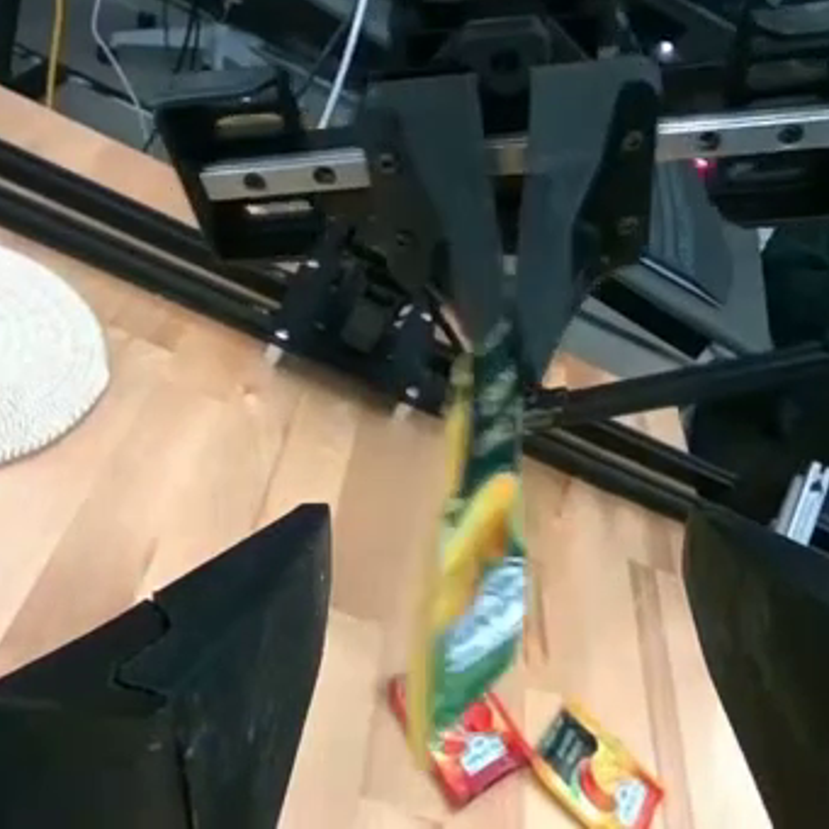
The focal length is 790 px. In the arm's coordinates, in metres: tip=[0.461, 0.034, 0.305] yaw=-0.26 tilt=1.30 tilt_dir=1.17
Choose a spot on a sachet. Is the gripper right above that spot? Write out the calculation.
Sachet: at (480, 550)
Spot straight below the gripper: below the picture
Error right in the picture ≈ 0.010 m
Error up in the picture ≈ 0.015 m
Picture right, in the arm's axes = (cos(yaw), sin(yaw)) = (cos(-0.26), sin(-0.26)) = (0.966, -0.257)
Picture up, in the arm's axes = (-sin(yaw), cos(yaw)) = (0.257, 0.966)
Move = error right * picture right + error up * picture up = 0.010 * (0.966, -0.257) + 0.015 * (0.257, 0.966) = (0.014, 0.012) m
New position = tip + move = (0.461, 0.034) + (0.014, 0.012) = (0.475, 0.046) m
Length of the move = sqrt(0.014^2 + 0.012^2) = 0.018 m
Lined up (within 0.02 m)? 0.018 < 0.02, so yes
